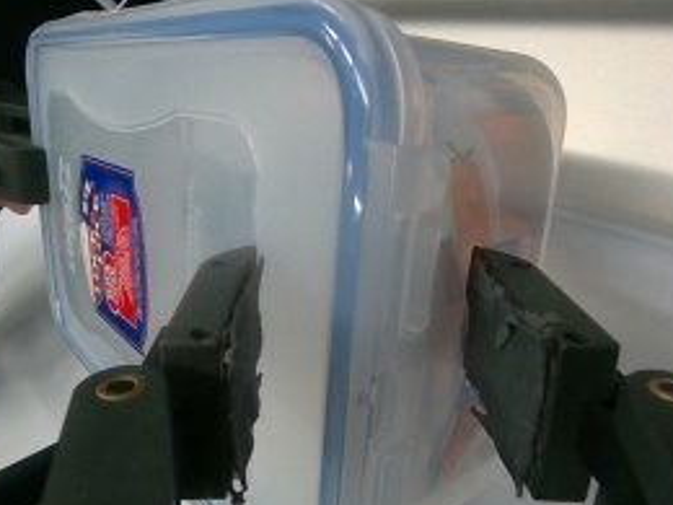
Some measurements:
What's the z-distance of point (x=418, y=167) from the camera?
(a) 0.13 metres (b) 0.22 metres (c) 0.05 metres (d) 0.08 metres
Answer: (d) 0.08 metres
What's the distance to point (x=218, y=195) from the camera position?
(a) 0.24 metres (b) 0.12 metres
Answer: (b) 0.12 metres
Point (x=524, y=174) — depth?
(a) 0.12 metres (b) 0.20 metres
Answer: (a) 0.12 metres
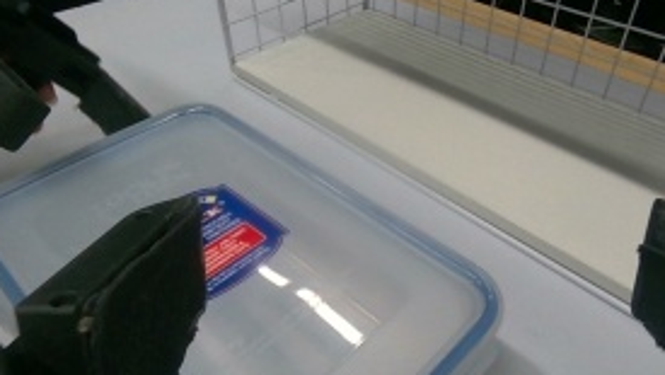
What's the z-distance of point (x=446, y=122) from the camera?
(a) 0.35 metres (b) 0.64 metres
Answer: (a) 0.35 metres
What's the distance to point (x=540, y=119) from the camera position?
(a) 0.73 metres (b) 0.35 metres
Answer: (b) 0.35 metres
Point (x=238, y=146) — depth?
(a) 0.07 metres (b) 0.04 metres (c) 0.25 metres (d) 0.13 metres
Answer: (c) 0.25 metres
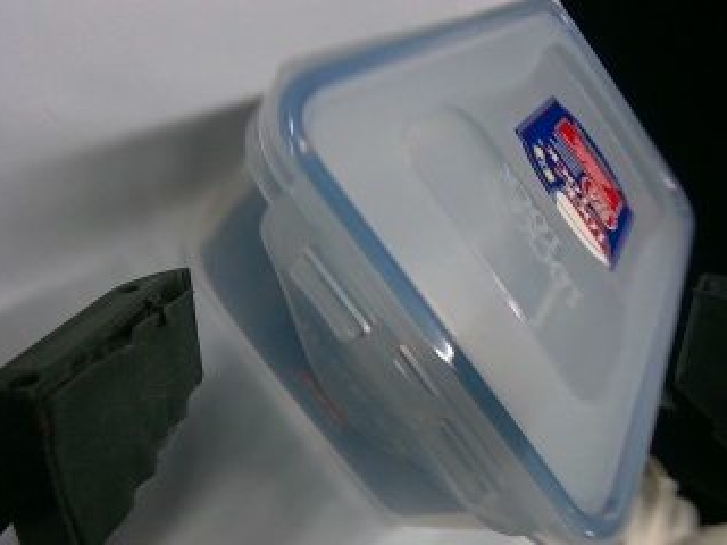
What's the z-distance of point (x=12, y=291) from the camera?
(a) 0.79 metres (b) 0.42 metres (c) 0.22 metres (d) 0.12 metres
Answer: (d) 0.12 metres
What's the distance to point (x=244, y=425) from the camera position?
(a) 0.14 metres (b) 0.30 metres
Answer: (a) 0.14 metres
Point (x=485, y=182) — depth?
(a) 0.12 metres (b) 0.21 metres
Answer: (a) 0.12 metres
